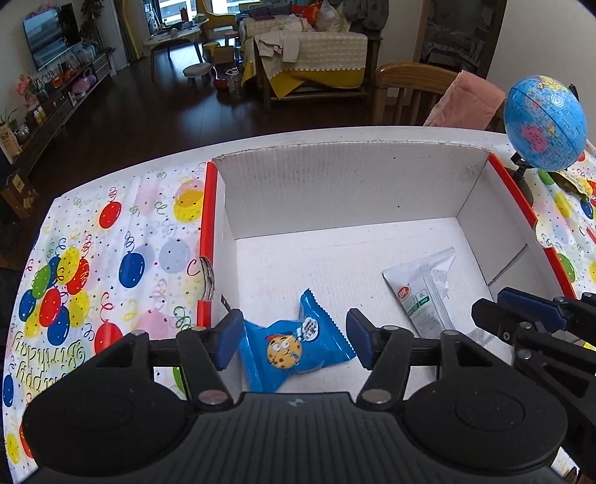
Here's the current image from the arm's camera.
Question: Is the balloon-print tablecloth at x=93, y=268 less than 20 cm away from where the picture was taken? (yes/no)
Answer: No

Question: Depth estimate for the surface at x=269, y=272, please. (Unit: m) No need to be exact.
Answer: It's 0.27 m away.

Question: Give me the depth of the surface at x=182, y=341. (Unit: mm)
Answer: Depth: 88 mm.

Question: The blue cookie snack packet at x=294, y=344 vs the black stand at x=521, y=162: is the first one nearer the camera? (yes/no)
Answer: Yes

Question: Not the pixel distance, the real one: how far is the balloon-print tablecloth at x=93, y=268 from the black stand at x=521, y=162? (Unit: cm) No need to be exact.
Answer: Best guess: 58 cm.

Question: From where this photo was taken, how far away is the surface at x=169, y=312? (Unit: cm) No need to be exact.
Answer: It's about 25 cm away.

